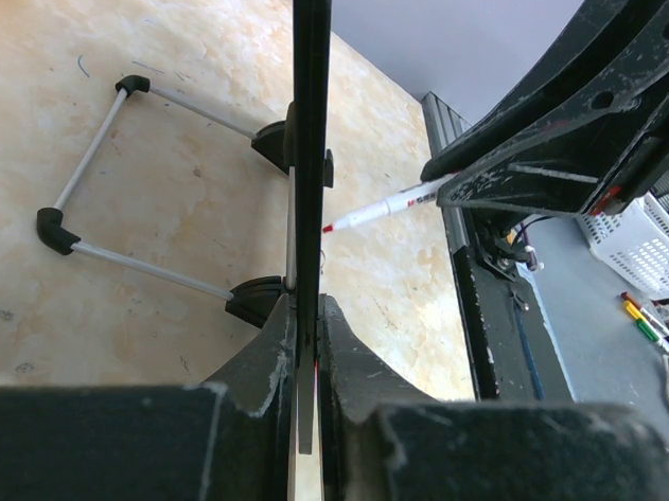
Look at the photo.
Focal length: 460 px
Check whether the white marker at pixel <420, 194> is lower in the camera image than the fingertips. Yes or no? No
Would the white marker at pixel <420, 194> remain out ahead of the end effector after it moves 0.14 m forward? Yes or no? No
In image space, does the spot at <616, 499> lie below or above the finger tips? Below
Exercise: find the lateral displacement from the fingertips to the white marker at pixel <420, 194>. 5.6 cm right
